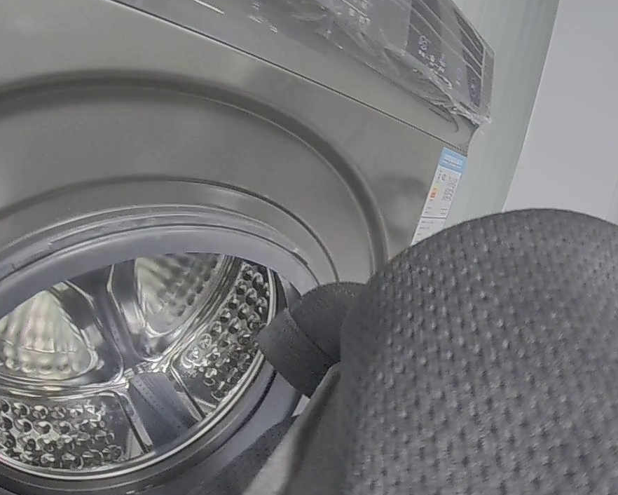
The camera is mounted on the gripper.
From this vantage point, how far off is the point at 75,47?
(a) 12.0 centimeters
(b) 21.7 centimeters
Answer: a
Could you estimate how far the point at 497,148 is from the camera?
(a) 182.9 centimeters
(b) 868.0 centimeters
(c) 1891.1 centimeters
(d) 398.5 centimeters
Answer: a
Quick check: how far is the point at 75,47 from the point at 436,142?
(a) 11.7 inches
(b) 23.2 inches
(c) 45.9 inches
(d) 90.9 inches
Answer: a
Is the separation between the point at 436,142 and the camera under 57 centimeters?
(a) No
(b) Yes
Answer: b
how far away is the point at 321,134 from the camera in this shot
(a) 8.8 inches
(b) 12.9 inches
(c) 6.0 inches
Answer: a
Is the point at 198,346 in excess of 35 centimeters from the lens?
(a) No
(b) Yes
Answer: b
